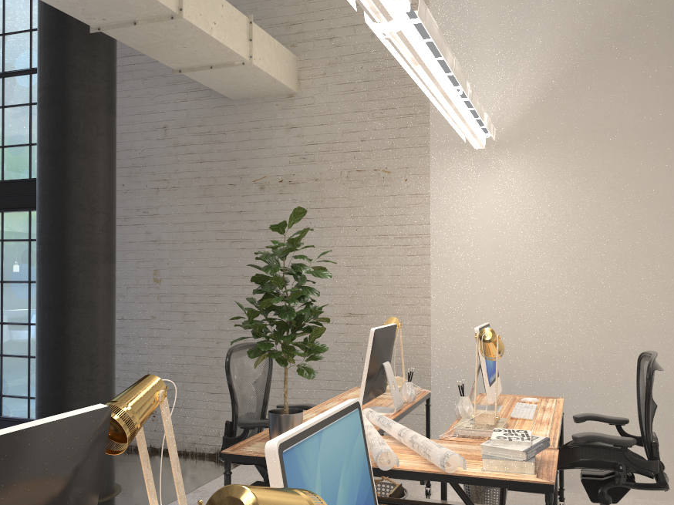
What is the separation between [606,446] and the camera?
12.8 feet

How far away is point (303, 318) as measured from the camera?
3115 mm

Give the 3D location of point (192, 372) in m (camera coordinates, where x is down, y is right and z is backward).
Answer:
(1.02, -1.23, -5.81)

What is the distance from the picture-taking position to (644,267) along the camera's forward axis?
466 cm

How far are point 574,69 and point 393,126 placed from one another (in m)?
1.35

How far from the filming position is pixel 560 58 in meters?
4.90

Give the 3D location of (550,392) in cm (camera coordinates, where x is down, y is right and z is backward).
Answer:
(99, 151, -483)

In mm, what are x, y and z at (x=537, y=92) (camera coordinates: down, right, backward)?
(-1150, 1441, -4944)

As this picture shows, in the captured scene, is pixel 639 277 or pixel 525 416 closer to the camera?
pixel 525 416

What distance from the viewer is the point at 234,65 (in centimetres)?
479

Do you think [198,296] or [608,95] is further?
[198,296]

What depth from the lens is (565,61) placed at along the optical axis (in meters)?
4.89

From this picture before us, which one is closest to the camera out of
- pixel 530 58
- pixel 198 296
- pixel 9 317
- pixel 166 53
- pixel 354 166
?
pixel 166 53

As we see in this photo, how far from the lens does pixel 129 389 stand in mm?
1789

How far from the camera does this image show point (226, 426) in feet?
12.9

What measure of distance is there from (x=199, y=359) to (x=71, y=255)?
1.63 metres

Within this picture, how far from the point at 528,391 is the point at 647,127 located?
1997 millimetres

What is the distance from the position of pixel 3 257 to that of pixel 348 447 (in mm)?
6459

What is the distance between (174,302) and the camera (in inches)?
232

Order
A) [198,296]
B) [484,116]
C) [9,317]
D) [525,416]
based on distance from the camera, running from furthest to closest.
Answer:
[9,317] > [198,296] > [484,116] > [525,416]

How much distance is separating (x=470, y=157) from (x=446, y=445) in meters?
2.61

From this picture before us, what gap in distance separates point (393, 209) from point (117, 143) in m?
2.64

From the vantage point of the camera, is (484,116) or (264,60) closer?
(484,116)
